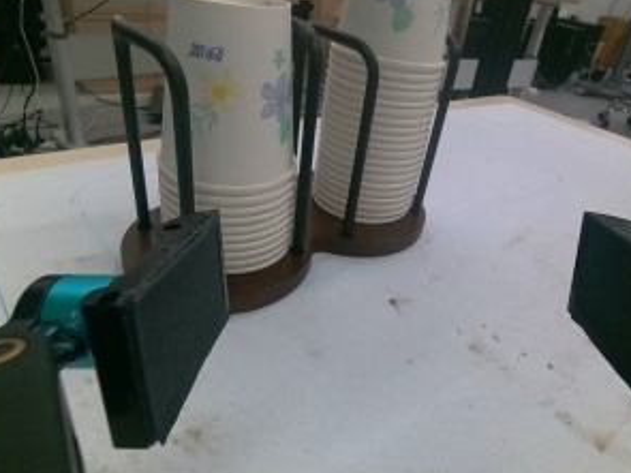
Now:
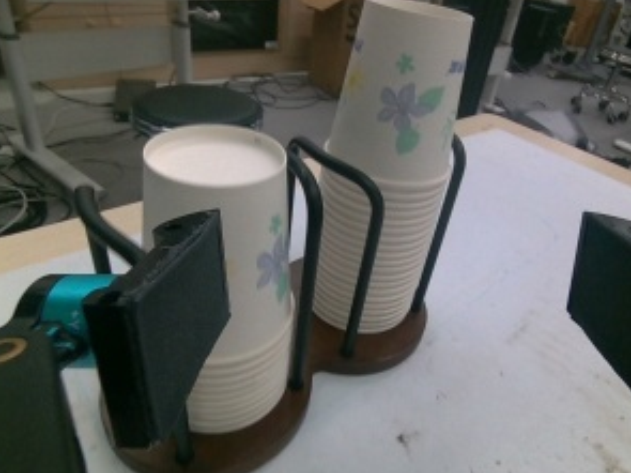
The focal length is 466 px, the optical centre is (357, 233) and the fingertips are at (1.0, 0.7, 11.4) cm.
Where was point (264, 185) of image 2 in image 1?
[269, 14]
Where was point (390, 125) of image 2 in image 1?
[387, 4]
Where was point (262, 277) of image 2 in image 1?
[265, 107]
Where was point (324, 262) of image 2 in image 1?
[323, 147]
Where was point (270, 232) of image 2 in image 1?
[274, 64]
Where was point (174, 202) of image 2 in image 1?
[193, 21]
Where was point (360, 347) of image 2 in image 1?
[359, 233]
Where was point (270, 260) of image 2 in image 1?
[273, 93]
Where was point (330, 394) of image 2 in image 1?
[328, 268]
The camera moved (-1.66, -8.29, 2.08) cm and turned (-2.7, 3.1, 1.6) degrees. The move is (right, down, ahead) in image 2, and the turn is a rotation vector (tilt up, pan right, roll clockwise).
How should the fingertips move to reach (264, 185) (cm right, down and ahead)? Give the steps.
Match in image 1: (269, 14)
Lens distortion: small
Corrected for the turn = (269, 14) rotated by (2.7, -3.1, -1.6) degrees = (233, -13)
Shift in y = -13 - 185 = -198 px
Pixels from centre = -13 - 233 = -246 px
Depth = (focal length * move down - pixels from centre * move ahead) / shift = (466 * (-8.29) - (-246) * 2.08) / (-198) = (-3863.14 - (-511.68)) / (-198) = -3351.46 / (-198) = 16.9 cm
Right of the camera = (x - centre x) * depth / focal length = (264 - 357) * 16.9 / 466 = -3.4 cm
Down from the camera = (y - centre y) * depth / focal length = (185 - 233) * 16.9 / 466 = -1.7 cm
Offset = (right, down, depth) - fingertips = (-3.4, -1.7, 16.9) - (1.0, 0.7, 11.4) = (-4.4, -2.4, 5.5) cm
If I closed now, would that point be between the fingertips? no
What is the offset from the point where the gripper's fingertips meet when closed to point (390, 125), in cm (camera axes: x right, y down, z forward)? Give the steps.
Match in image 1: (387, 4)
Lens distortion: small
Corrected for the turn = (387, 4) rotated by (2.7, -3.1, -1.6) degrees = (355, -24)
Shift in y = -24 - 125 = -149 px
Pixels from centre = -24 - 233 = -257 px
Depth = (focal length * move down - pixels from centre * move ahead) / shift = (466 * (-8.29) - (-257) * 2.08) / (-149) = (-3863.14 - (-534.56)) / (-149) = -3328.58 / (-149) = 22.3 cm
Right of the camera = (x - centre x) * depth / focal length = (390 - 357) * 22.3 / 466 = 1.6 cm
Down from the camera = (y - centre y) * depth / focal length = (125 - 233) * 22.3 / 466 = -5.2 cm
Offset = (right, down, depth) - fingertips = (1.6, -5.2, 22.3) - (1.0, 0.7, 11.4) = (0.6, -5.9, 10.9) cm
If I closed now, would that point be between the fingertips? no
